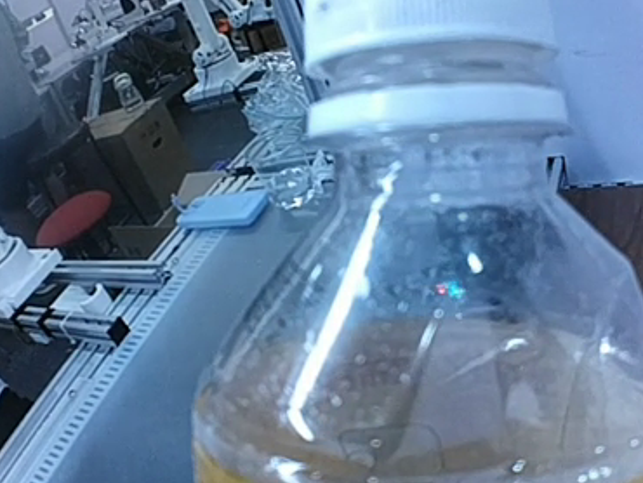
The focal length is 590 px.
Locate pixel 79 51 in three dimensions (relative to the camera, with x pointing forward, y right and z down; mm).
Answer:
(3194, -1468, -1096)

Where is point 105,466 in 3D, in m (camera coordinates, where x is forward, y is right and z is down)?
(0.562, -0.232, 0.231)

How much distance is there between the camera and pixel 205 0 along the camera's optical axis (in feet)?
4.104

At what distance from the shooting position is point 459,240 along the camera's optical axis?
0.061 meters

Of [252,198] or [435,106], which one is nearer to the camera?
[435,106]

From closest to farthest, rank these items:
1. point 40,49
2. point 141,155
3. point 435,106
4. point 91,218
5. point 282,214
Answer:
point 435,106
point 282,214
point 91,218
point 141,155
point 40,49

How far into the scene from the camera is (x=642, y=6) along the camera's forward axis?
1.710ft

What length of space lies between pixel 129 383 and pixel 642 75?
683mm

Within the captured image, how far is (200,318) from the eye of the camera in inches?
27.91

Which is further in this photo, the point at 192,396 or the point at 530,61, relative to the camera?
the point at 192,396

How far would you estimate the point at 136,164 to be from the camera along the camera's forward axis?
256.9cm

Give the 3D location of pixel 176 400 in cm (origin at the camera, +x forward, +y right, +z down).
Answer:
(60.6, -15.8, 16.8)

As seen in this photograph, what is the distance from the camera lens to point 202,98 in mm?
1367

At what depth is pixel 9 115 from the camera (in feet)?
7.857

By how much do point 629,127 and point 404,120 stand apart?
0.666 m

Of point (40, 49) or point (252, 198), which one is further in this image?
point (40, 49)

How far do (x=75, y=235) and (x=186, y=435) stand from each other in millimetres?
1551

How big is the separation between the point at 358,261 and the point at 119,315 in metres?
0.785

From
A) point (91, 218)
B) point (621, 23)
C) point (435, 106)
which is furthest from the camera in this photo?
point (91, 218)

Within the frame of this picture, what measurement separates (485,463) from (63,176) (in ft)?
9.277

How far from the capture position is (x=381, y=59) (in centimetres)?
5.7

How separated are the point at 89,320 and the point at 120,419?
0.191 metres

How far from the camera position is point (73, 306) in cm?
81.2
